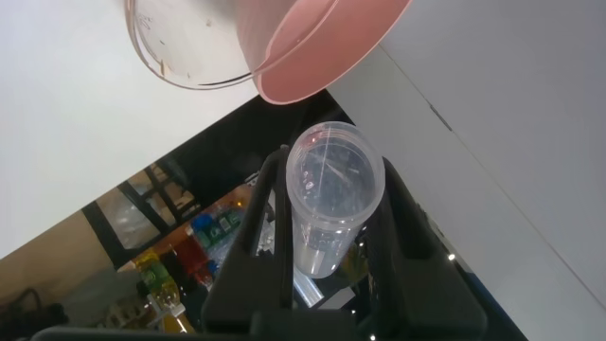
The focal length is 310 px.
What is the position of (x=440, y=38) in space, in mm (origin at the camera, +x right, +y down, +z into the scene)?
(151, -146, 330)

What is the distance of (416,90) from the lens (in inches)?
16.70

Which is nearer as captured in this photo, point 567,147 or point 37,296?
point 567,147

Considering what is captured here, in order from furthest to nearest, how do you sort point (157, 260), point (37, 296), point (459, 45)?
1. point (37, 296)
2. point (157, 260)
3. point (459, 45)

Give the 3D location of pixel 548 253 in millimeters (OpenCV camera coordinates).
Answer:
(323, 104, 396)

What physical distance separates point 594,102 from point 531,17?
83 mm

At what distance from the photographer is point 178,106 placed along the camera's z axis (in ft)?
0.998

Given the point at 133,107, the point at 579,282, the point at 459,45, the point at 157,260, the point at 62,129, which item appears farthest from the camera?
the point at 157,260

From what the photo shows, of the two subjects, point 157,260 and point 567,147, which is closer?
point 567,147

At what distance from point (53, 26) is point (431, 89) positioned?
1.257 feet

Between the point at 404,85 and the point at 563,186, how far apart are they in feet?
0.737

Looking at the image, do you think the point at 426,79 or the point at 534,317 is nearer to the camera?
the point at 426,79

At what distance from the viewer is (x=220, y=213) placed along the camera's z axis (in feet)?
2.779

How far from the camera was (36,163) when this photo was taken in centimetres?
24.5

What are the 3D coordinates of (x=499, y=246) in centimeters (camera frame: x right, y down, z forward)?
(31.2, 11.5, 47.8)

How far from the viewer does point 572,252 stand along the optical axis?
0.360 meters

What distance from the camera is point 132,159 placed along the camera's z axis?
33.5 cm

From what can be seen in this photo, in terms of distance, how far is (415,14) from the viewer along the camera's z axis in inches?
13.43

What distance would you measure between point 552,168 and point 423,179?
254 mm

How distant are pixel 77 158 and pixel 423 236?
303 mm

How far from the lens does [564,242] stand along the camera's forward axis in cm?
36.0

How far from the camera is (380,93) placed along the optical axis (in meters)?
0.512

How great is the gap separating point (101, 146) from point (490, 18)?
0.368 metres
